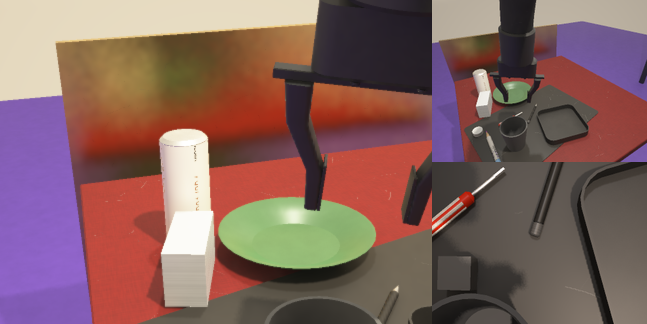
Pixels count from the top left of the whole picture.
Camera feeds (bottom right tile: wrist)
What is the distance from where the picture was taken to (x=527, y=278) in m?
0.26

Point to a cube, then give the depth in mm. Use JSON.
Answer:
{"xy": [457, 273], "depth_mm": 231}

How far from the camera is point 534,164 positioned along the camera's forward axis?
0.874 ft

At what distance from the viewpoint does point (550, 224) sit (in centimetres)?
26.1

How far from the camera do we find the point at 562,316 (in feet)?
0.83

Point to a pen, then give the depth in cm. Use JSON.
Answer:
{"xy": [553, 174], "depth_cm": 25.7}

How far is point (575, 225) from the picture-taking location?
0.855ft

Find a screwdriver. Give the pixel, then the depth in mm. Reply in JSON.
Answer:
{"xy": [447, 215], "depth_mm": 250}
